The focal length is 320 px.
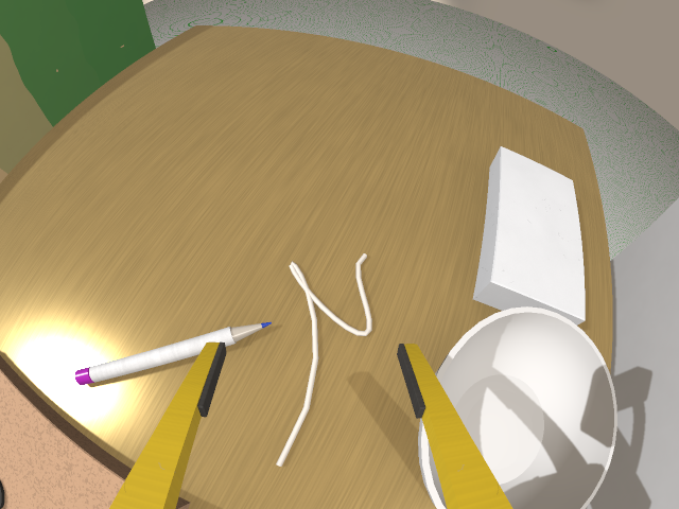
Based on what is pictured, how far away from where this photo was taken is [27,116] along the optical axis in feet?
1.009

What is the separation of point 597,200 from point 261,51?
17.12 inches

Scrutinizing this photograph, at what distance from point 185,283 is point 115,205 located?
0.107 metres

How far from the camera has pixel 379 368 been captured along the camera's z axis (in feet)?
0.546

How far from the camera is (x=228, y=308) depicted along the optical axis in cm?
17.8

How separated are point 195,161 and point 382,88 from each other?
0.677ft

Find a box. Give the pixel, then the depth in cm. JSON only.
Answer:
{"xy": [530, 240], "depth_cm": 18.5}

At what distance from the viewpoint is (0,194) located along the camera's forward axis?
8.51 inches

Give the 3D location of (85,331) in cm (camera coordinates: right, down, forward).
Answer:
(-16.7, 5.2, 16.0)

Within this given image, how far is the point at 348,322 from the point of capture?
7.05 inches

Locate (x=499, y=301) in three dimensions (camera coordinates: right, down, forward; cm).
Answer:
(9.9, 2.9, 18.0)

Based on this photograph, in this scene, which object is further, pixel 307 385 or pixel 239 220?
pixel 239 220

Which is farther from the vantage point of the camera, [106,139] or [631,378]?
[631,378]

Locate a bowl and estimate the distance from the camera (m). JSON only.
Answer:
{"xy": [530, 408], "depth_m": 0.151}

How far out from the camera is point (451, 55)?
6.717 ft

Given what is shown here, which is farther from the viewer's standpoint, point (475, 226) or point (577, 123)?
point (577, 123)

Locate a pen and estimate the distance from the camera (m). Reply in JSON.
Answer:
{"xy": [163, 354], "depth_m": 0.151}

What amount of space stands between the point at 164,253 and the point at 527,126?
1.244ft

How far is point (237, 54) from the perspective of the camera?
0.347m

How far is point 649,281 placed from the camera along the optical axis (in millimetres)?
340
